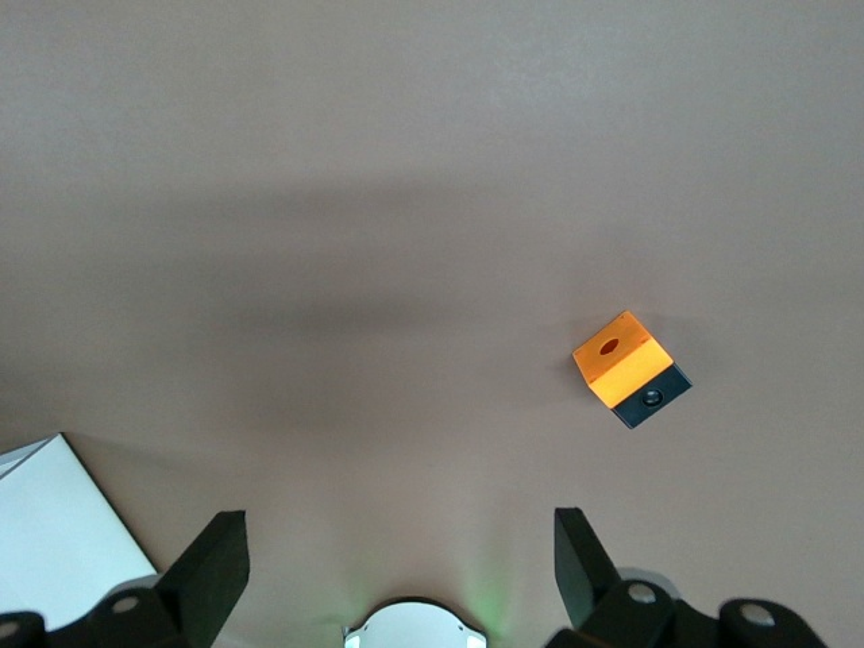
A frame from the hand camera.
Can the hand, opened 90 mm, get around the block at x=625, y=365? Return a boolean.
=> True
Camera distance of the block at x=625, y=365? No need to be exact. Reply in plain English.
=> Relative to the camera, the block at x=625, y=365 sits at a depth of 463 mm.
